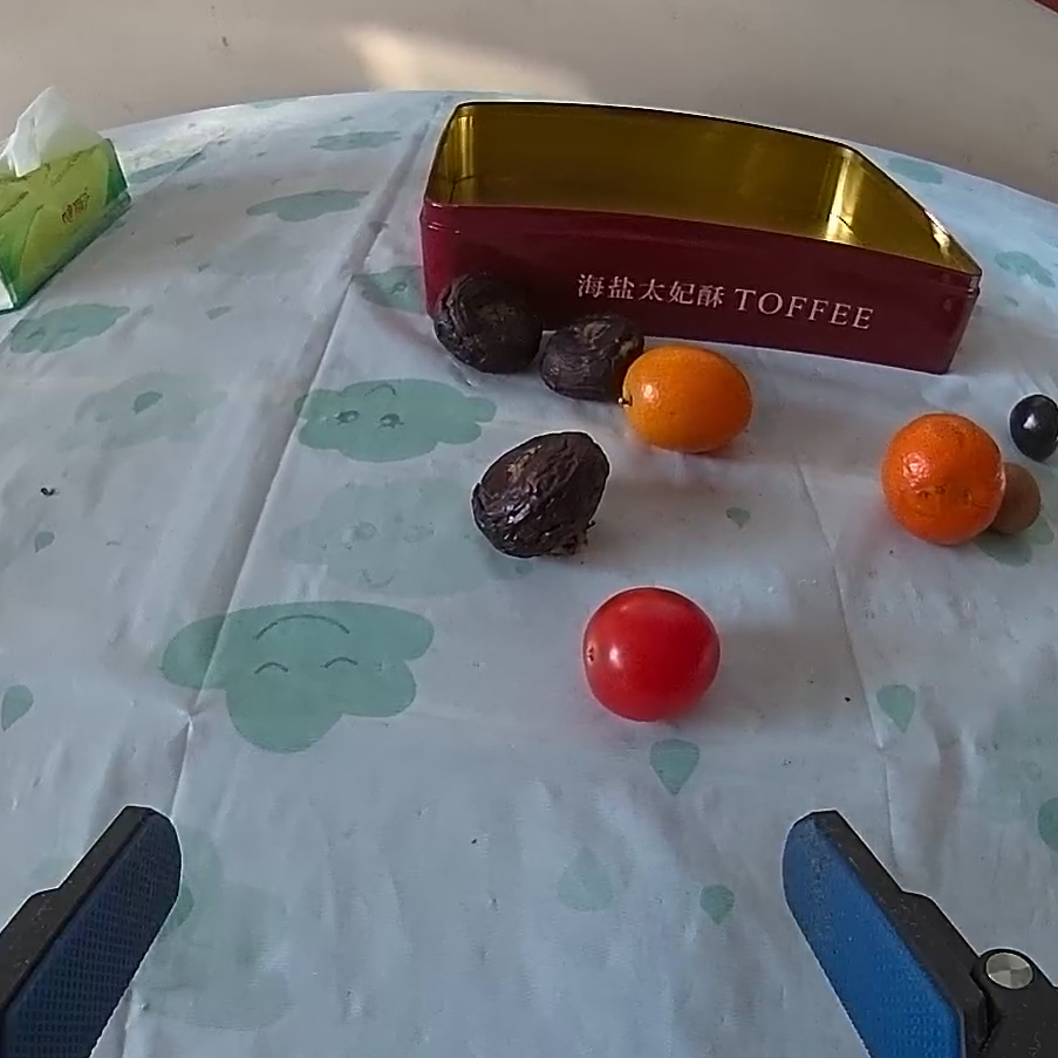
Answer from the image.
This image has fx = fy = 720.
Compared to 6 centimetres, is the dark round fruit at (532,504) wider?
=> No
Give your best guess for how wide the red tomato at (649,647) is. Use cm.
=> 3.1 centimetres
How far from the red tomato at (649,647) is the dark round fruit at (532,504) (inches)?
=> 1.9 inches
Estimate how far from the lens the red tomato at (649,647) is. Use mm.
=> 151 millimetres
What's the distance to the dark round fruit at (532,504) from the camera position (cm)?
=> 17.7 centimetres
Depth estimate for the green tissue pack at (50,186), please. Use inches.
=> 12.1 inches
